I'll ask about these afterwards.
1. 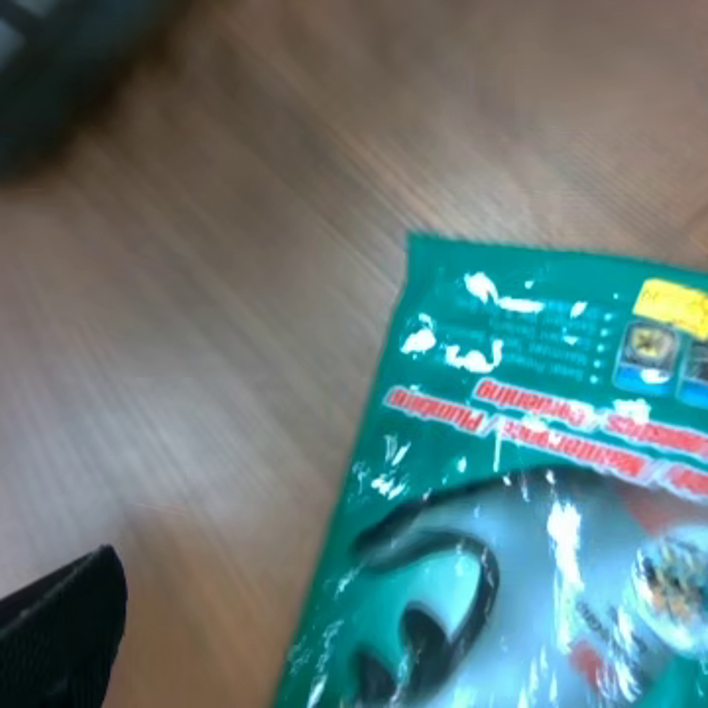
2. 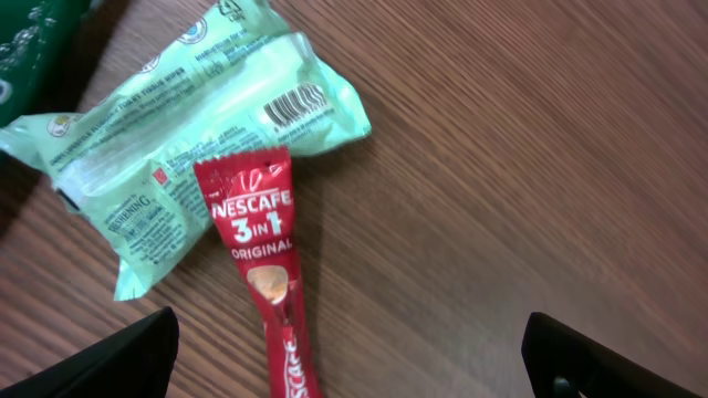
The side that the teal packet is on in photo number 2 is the left.
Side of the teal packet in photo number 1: right.
